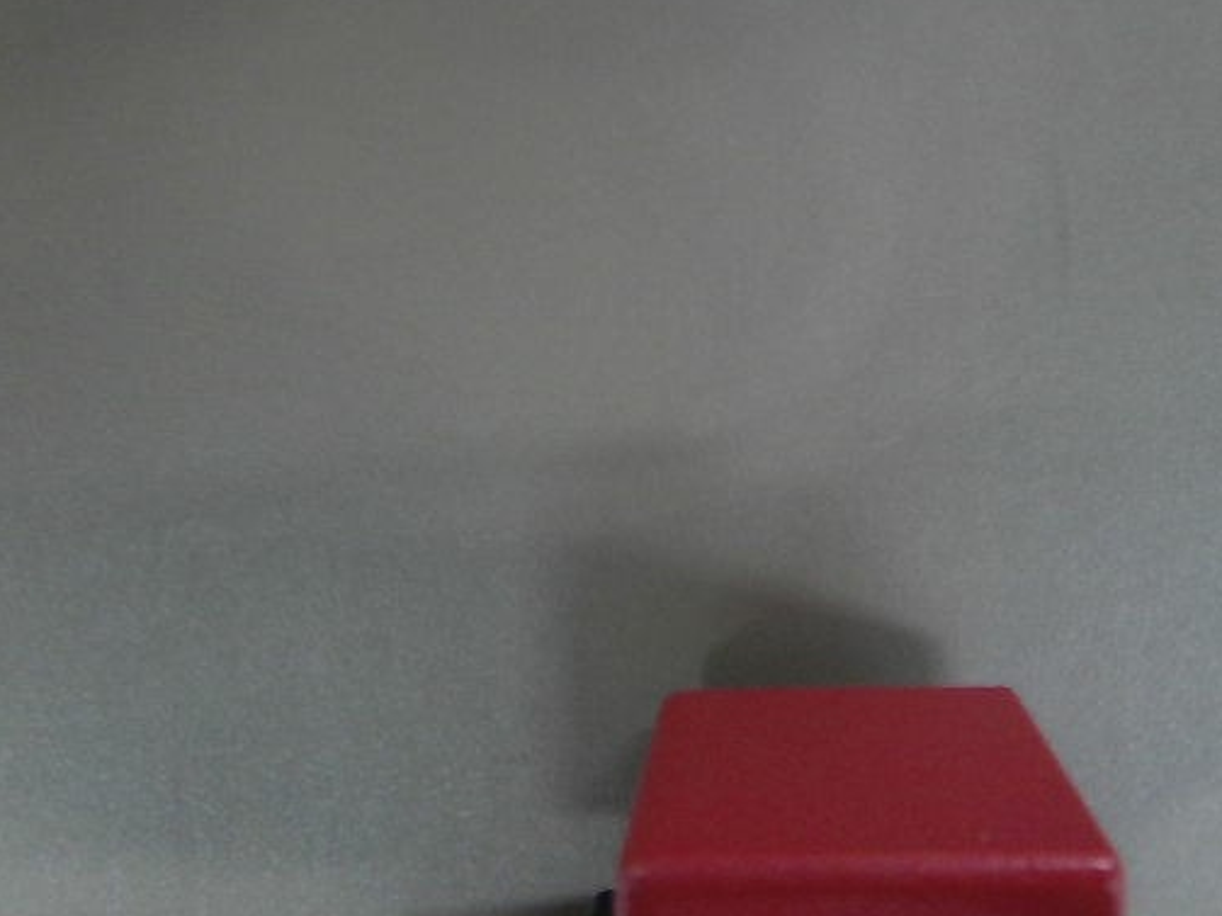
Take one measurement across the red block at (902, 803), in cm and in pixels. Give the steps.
Actual size: about 4.6 cm
Edge pixels: (640, 803), (1082, 803)
Size in pixels = 1082 - 640 = 442 px
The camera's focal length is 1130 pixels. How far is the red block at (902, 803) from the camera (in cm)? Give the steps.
Depth = focal length * actual size / size in pixels = 1130 * 4.6 / 442 = 11.8 cm
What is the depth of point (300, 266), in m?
0.164
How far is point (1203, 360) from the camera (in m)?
0.173
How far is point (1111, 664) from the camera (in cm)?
17.2
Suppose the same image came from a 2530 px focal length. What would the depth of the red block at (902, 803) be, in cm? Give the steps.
Depth = focal length * actual size / size in pixels = 2530 * 4.6 / 442 = 26.3 cm
